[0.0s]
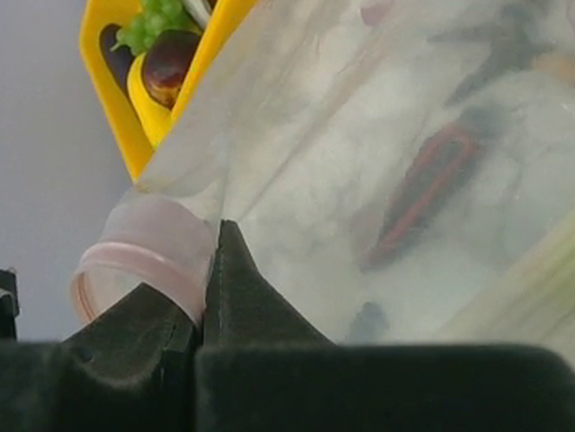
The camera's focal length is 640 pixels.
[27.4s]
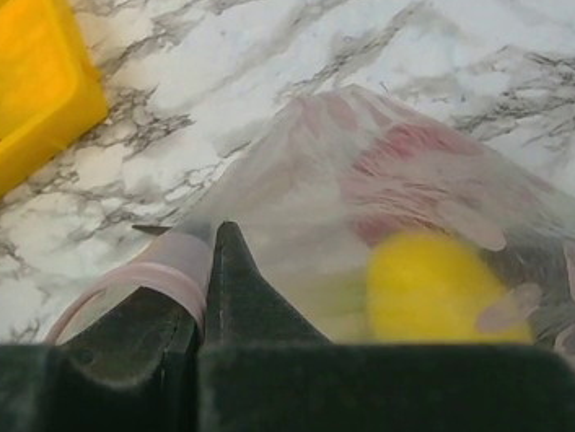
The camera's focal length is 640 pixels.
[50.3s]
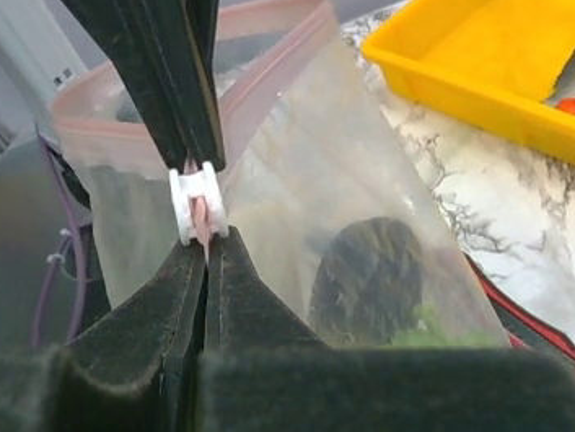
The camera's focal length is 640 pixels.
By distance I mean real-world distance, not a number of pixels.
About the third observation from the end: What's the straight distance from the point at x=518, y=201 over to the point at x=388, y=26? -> 4.8 inches
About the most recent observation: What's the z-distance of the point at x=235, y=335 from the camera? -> 3.3 inches
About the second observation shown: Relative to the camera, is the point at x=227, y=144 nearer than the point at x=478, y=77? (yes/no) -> no
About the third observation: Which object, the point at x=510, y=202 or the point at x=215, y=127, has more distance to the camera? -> the point at x=510, y=202
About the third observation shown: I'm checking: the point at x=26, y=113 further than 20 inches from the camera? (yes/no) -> yes
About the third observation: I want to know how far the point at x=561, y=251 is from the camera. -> 19.1 inches
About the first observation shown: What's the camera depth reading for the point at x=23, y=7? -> 32.1 inches
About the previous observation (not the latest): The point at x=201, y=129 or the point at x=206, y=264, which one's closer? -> the point at x=206, y=264
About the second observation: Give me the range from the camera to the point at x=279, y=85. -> 19.5 inches
